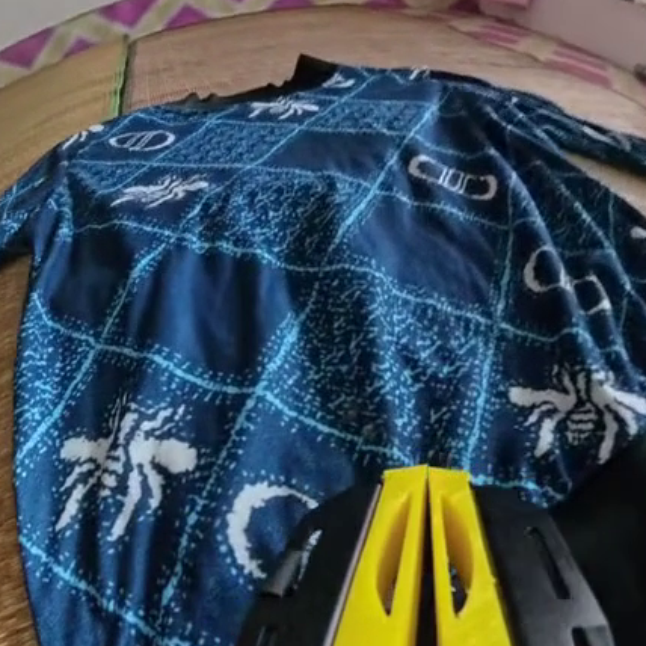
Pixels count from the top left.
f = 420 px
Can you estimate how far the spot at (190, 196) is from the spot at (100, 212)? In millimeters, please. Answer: Roughly 77 millimeters.
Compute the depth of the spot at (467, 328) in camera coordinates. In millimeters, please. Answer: It's 242 millimeters away.
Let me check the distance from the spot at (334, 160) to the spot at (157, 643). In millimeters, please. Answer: About 371 millimeters, straight-line.
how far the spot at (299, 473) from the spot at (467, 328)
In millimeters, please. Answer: That's roughly 131 millimeters.
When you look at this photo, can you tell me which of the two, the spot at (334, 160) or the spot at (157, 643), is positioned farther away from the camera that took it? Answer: The spot at (334, 160) sits farther back.
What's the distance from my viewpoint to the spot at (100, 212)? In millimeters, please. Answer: 337 millimeters, roughly.
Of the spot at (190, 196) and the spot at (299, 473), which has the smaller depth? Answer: Should be the spot at (299, 473).
